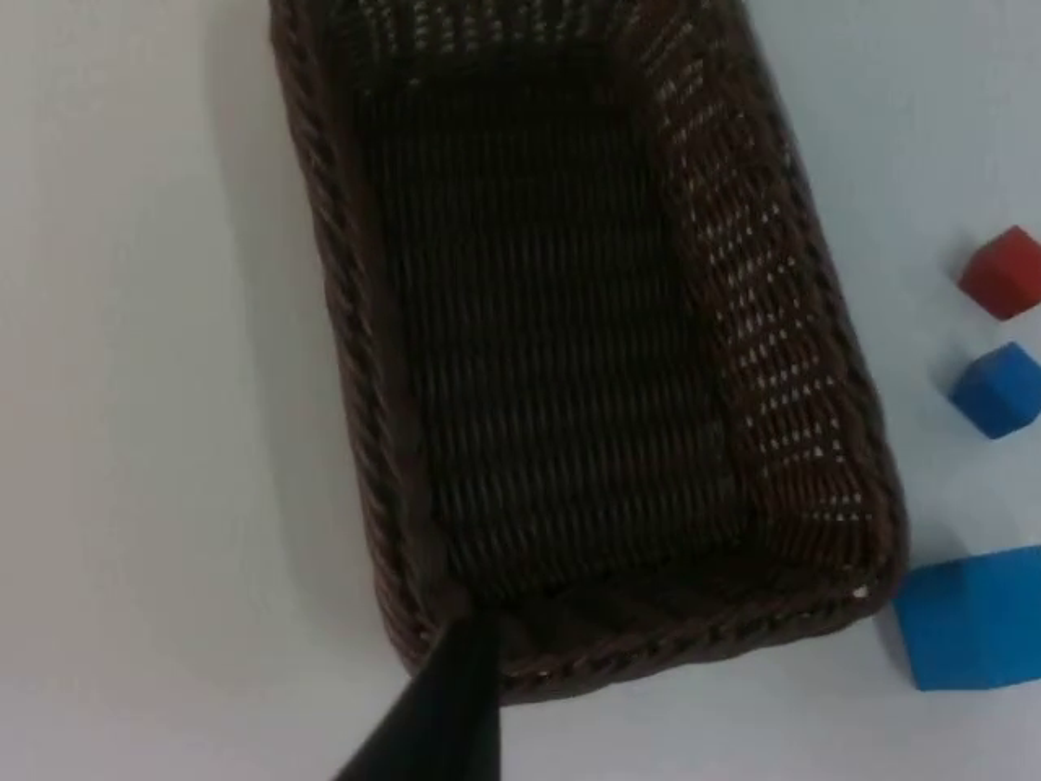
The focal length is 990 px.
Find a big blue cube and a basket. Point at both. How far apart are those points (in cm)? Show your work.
Big blue cube: pixel (975, 619), depth ≈ 40.0 cm
Basket: pixel (814, 311), depth ≈ 37.8 cm
Difference in the image plane ≈ 13.9 cm
Depth difference = 40.0 - 37.8 = 2.2 cm
Distance = √(difference in the image plane² + depth difference²) = √(13.9² + 2.2²) = 14.1 cm
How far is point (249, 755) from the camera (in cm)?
34.6
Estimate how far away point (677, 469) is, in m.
0.410
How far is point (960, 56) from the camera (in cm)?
54.4
